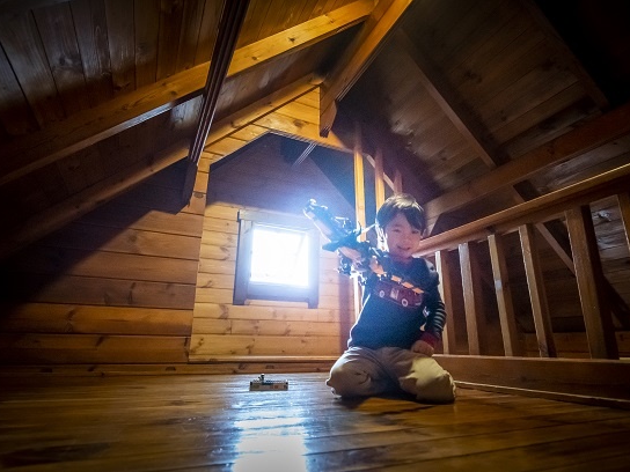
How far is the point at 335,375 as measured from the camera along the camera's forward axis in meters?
1.32

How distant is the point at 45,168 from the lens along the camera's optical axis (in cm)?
182

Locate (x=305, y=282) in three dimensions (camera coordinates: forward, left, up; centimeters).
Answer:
(360, 10, -48)

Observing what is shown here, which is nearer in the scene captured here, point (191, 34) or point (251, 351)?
point (191, 34)

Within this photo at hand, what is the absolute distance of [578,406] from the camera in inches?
42.5

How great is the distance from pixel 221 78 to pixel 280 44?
29.3 inches

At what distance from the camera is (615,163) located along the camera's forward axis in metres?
2.35

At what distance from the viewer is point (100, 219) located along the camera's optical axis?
8.41 feet

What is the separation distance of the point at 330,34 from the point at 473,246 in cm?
169

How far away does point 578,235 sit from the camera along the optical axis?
1.28 m

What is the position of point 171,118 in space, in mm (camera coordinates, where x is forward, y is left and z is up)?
(2181, 878, 723)

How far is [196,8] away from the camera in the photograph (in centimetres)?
149

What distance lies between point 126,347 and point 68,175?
1.17 metres

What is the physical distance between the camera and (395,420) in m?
0.90

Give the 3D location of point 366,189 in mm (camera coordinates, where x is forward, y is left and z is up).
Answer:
(3812, -568, 514)

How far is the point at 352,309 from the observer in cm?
367

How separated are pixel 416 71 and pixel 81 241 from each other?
108 inches

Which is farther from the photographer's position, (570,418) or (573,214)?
(573,214)

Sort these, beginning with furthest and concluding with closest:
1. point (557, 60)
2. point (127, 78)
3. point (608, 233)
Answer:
point (608, 233), point (557, 60), point (127, 78)

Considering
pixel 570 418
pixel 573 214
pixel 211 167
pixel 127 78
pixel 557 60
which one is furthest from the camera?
pixel 211 167

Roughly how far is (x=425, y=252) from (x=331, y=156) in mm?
2056

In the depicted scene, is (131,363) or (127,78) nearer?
(127,78)

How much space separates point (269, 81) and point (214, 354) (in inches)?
90.6
